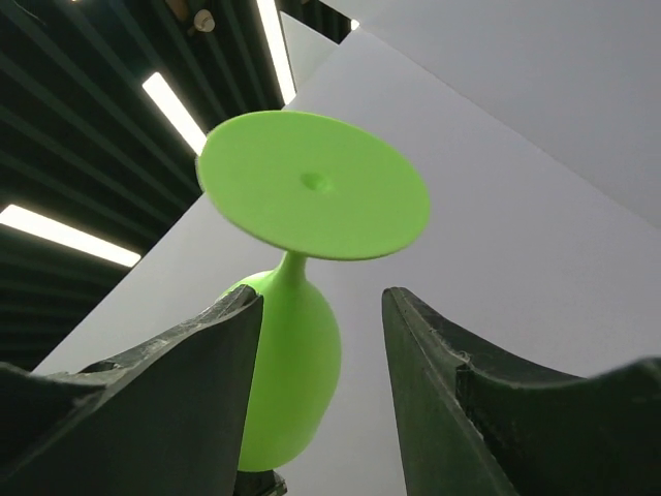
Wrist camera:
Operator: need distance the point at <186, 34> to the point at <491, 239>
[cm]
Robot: 245.2 cm
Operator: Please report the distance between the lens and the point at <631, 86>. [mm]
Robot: 526 mm
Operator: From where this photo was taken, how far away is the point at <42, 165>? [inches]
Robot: 86.2 in
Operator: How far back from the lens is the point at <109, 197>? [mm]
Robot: 2743 mm
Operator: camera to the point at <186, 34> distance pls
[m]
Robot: 2.463 m
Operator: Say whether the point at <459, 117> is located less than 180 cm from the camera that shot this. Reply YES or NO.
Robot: YES
